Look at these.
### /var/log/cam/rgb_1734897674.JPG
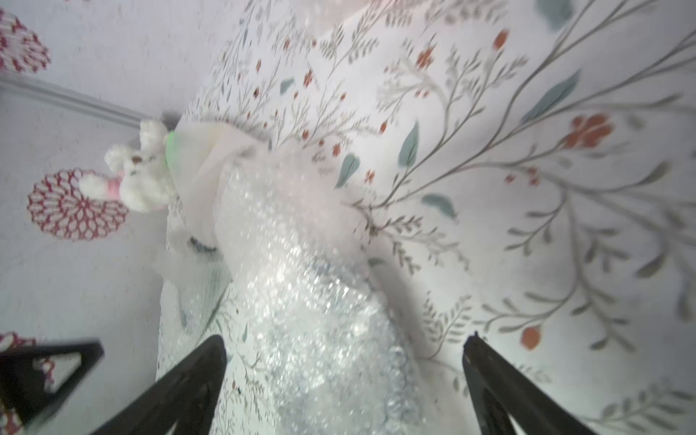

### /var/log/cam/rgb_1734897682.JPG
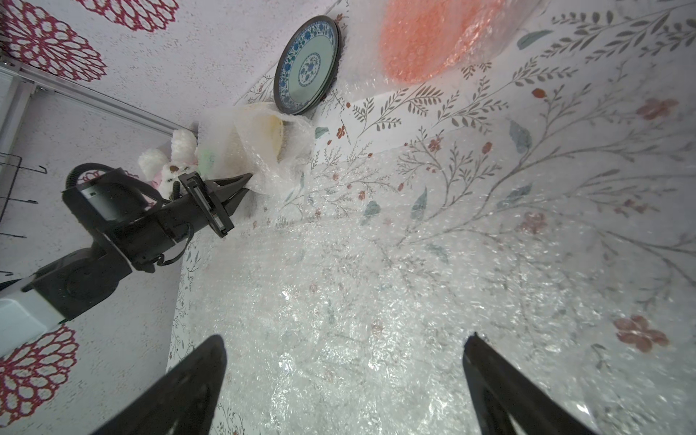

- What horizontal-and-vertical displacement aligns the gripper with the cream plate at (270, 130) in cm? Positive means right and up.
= (-12, 3)
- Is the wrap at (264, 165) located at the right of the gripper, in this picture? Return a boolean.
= false
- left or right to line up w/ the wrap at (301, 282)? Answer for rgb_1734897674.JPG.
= left
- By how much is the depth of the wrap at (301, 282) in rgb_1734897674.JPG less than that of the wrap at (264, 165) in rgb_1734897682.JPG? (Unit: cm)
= 20
